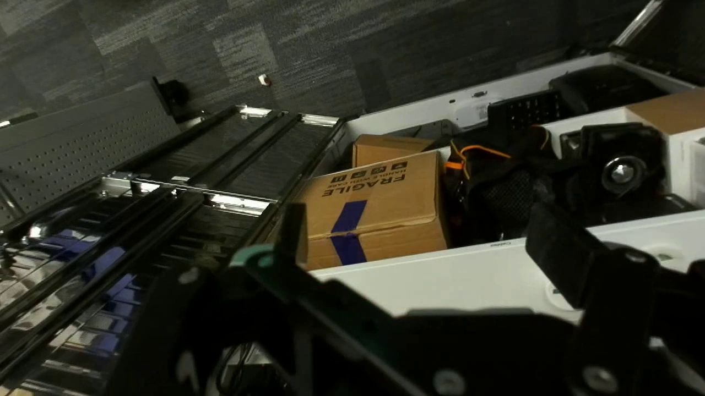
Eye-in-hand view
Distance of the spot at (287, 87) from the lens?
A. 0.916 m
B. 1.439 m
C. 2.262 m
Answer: B. 1.439 m
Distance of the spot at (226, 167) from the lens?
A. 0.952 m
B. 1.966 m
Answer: A. 0.952 m
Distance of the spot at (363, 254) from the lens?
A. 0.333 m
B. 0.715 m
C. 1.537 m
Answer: B. 0.715 m
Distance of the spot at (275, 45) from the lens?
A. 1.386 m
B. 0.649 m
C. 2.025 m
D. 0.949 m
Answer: A. 1.386 m
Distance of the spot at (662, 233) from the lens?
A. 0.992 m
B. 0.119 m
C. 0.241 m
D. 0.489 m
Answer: D. 0.489 m
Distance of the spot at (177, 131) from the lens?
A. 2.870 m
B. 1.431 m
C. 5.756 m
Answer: B. 1.431 m
